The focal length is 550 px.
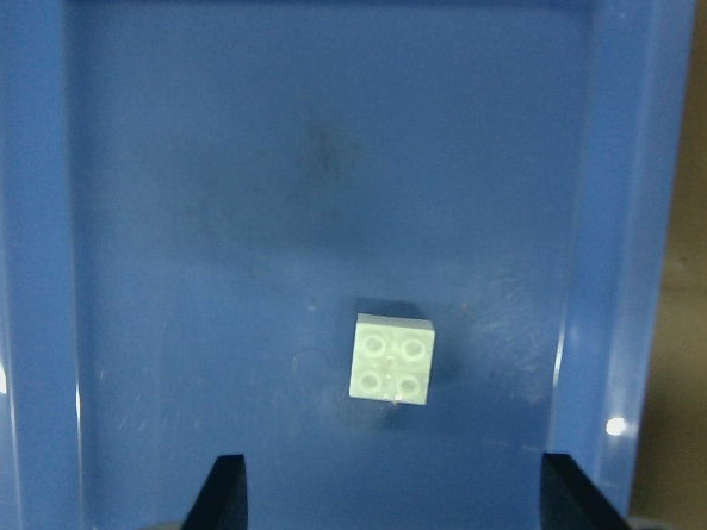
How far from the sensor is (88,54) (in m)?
0.259

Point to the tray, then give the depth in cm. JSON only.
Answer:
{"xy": [183, 218], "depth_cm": 27.1}

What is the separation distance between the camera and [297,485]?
0.943ft

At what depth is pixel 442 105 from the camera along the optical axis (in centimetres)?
25.9

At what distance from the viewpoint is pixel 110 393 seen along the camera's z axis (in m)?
0.285

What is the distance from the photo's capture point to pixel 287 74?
260mm

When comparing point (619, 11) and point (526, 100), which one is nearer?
point (619, 11)

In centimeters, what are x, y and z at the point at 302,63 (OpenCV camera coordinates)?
(-2.4, -9.5, 25.9)

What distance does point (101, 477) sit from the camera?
290mm

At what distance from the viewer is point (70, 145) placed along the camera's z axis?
258mm

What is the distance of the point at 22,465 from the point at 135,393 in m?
0.057

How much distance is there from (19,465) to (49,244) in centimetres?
10.1

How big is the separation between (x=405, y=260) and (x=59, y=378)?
0.176m

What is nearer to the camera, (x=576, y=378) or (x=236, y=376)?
(x=576, y=378)

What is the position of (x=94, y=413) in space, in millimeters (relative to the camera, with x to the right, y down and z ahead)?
(-134, 77, 285)

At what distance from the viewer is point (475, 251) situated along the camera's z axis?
267 millimetres

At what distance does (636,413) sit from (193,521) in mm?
192

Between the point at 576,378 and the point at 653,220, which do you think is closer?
the point at 653,220
